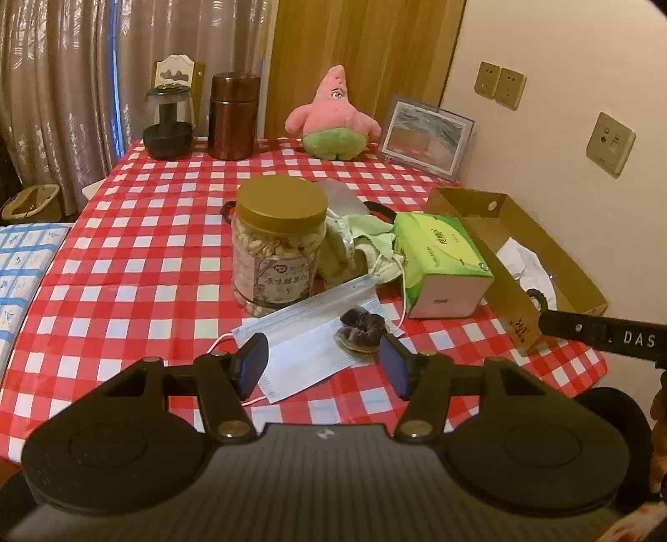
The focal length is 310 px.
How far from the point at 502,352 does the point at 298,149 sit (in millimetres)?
638

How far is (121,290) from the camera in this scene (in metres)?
0.337

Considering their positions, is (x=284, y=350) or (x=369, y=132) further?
(x=369, y=132)

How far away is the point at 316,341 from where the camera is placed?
0.329 meters

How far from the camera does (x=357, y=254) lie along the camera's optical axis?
1.231 feet

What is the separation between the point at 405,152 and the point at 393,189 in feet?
0.542

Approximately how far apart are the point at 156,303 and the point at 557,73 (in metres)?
0.796

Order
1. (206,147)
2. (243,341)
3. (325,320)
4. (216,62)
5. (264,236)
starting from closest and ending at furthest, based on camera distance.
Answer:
1. (264,236)
2. (243,341)
3. (325,320)
4. (206,147)
5. (216,62)

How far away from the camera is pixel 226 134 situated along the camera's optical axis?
62.2 cm

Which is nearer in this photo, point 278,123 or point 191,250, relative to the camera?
point 191,250

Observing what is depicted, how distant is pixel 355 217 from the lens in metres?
0.399

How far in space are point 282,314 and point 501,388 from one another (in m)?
0.285

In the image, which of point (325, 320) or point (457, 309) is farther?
point (457, 309)

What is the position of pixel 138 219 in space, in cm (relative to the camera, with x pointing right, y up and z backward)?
(-31.2, 7.5, -44.9)

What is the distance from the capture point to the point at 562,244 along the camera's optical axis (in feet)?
1.534

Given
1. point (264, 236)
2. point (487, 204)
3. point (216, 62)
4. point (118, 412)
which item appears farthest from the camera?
point (216, 62)

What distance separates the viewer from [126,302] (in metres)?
0.326

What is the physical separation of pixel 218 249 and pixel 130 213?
0.197 metres

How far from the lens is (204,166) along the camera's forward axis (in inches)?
24.29

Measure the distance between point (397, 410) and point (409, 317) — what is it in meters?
0.128

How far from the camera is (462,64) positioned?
68.4 cm

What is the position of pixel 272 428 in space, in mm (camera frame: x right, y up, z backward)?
(-11, -34, -58)

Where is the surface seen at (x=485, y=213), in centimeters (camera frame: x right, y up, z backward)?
(35.2, 11.3, -61.6)
